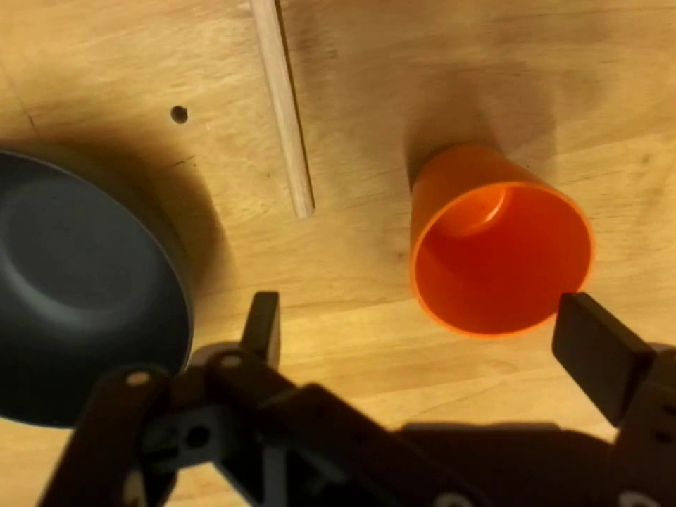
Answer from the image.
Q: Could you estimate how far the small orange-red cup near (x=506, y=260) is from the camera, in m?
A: 0.27
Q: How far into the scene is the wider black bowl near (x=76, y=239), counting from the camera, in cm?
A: 31
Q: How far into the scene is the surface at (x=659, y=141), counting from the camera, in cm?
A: 29
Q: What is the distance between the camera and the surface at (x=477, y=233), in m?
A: 0.30
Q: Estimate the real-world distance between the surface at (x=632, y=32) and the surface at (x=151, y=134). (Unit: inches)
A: 10
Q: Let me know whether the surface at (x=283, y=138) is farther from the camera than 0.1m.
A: Yes
